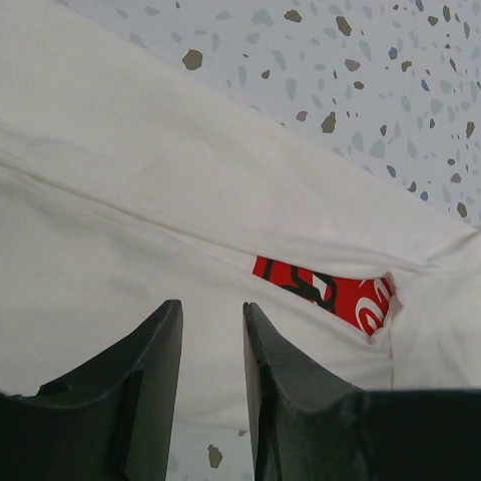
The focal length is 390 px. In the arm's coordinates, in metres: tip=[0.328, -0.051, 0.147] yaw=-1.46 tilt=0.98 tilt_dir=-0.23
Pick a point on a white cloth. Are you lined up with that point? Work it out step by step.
White cloth: pixel (104, 187)
Going straight down, the gripper lands at: (128, 289)
Error right in the image ≈ -0.018 m
Error up in the image ≈ 0.070 m
Image right, in the arm's axes = (cos(yaw), sin(yaw)) = (cos(-1.46), sin(-1.46)) = (0.111, -0.994)
Image up, in the arm's axes = (-sin(yaw), cos(yaw)) = (0.994, 0.111)
Move = error right × image right + error up × image up = -0.018 × (0.111, -0.994) + 0.070 × (0.994, 0.111) = (0.068, 0.026) m
Goal = tip + move = (0.328, -0.051) + (0.068, 0.026) = (0.396, -0.025) m
Distance to move = √(0.068² + 0.026²) = 0.073 m
Lined up (within 0.02 m)? 0.073 ≥ 0.02, so no
